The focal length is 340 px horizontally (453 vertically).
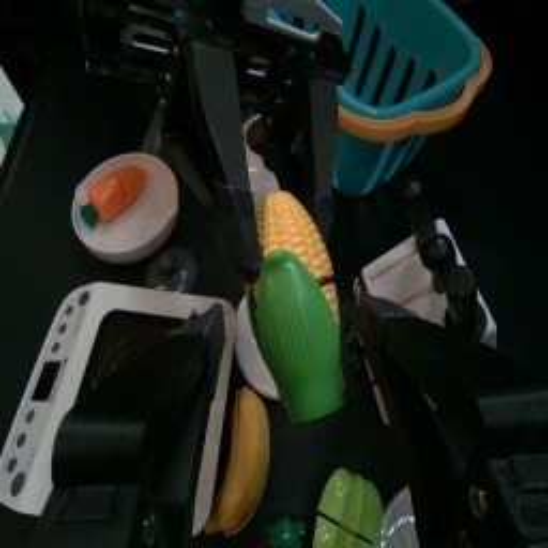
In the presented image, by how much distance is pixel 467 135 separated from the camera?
0.462m

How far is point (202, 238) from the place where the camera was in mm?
389

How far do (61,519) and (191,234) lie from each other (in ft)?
1.103

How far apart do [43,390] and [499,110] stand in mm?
624

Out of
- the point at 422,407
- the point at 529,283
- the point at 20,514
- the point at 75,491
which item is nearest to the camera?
the point at 75,491

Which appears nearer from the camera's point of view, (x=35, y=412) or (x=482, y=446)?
(x=482, y=446)

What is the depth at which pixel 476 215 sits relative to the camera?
0.398 m

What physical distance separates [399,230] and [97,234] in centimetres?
34.9

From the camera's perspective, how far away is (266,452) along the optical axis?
0.271 meters

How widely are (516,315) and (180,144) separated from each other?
346 mm

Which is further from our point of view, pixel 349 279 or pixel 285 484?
pixel 349 279

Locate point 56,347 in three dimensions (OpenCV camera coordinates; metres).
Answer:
(-0.209, 0.054, 0.317)

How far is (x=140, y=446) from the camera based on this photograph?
0.070 m

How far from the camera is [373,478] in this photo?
0.280m

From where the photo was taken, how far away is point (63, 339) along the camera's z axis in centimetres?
31.5

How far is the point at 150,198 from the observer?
1.322 feet

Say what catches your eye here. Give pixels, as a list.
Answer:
- leaf [298, 339]

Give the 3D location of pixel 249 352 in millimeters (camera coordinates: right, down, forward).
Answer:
(-25, 57, 319)
